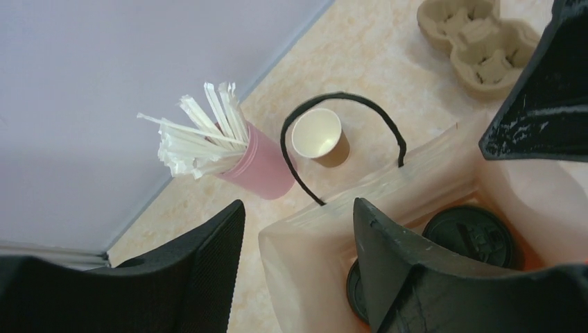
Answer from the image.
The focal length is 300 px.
* **the unlidded paper cup at pixel (319, 139) lateral side vs the fingertips:** right
* **range to the bag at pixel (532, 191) from gripper tips:** 181 millimetres
* **distance from camera to the unlidded paper cup at pixel (319, 139):** 506 millimetres
